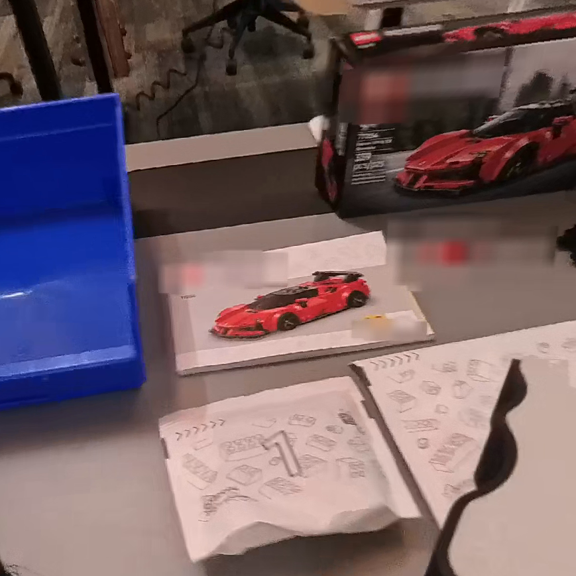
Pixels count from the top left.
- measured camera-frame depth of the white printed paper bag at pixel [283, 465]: 303 millimetres
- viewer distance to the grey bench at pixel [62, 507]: 301 millimetres
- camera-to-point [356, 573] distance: 282 millimetres
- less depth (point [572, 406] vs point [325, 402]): Point [572, 406]
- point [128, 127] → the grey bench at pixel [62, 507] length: 2180 millimetres
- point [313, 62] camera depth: 2762 millimetres
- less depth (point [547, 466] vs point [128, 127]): Point [547, 466]
